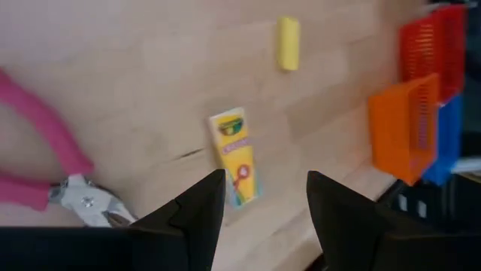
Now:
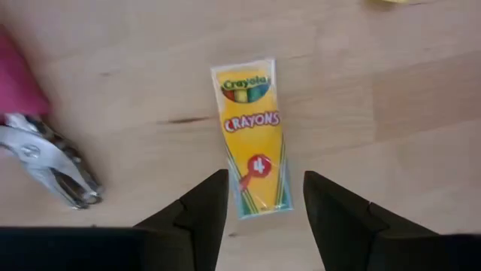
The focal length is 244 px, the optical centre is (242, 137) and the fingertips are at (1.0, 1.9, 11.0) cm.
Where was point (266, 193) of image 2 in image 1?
[248, 188]
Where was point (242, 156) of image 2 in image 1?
[233, 168]
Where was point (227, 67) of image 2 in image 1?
[219, 114]
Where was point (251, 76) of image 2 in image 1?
[234, 118]
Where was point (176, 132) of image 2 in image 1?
[184, 162]
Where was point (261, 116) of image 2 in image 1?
[241, 141]
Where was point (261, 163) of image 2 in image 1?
[244, 170]
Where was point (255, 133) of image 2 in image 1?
[239, 152]
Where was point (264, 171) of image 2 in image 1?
[246, 174]
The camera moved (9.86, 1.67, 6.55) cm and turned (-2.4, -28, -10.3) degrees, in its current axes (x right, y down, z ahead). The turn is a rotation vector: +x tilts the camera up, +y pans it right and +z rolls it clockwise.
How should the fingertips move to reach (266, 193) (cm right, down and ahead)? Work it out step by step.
Same point in image 1: (248, 188)
Lens distortion: small
With the camera's turn undone = (248, 188) rotated by (2.4, 28, 10.3) degrees = (368, 195)
Parallax in x = 368 - 266 = 102 px
Pixels from centre = 368 - 242 = 126 px
Depth = (focal length * move right - pixels from centre * move ahead) / parallax = (244 * 9.86 - 126 * 6.55) / 102 = (2405.84 - 825.3) / 102 = 1580.54 / 102 = 15.5 cm
Right of the camera = (x - centre x) * depth / focal length = (266 - 242) * 15.5 / 244 = 1.5 cm
Down from the camera = (y - centre y) * depth / focal length = (193 - 137) * 15.5 / 244 = 3.6 cm
Offset = (right, down, depth) - fingertips = (1.5, 3.6, 15.5) - (1.0, 1.9, 11.0) = (0.5, 1.7, 4.5) cm
If I closed now, would that point be between the fingertips? no
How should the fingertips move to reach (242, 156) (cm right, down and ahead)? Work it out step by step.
Same point in image 1: (233, 168)
Lens distortion: small
With the camera's turn undone = (233, 168) rotated by (2.4, 28, 10.3) degrees = (354, 169)
Parallax in x = 354 - 242 = 112 px
Pixels from centre = 354 - 242 = 112 px
Depth = (focal length * move right - pixels from centre * move ahead) / parallax = (244 * 9.86 - 112 * 6.55) / 112 = (2405.84 - 733.6) / 112 = 1672.24 / 112 = 14.9 cm
Right of the camera = (x - centre x) * depth / focal length = (242 - 242) * 14.9 / 244 = 0.0 cm
Down from the camera = (y - centre y) * depth / focal length = (156 - 137) * 14.9 / 244 = 1.2 cm
Offset = (right, down, depth) - fingertips = (0.0, 1.2, 14.9) - (1.0, 1.9, 11.0) = (-1.0, -0.7, 3.9) cm
If I closed now, would that point be between the fingertips? no
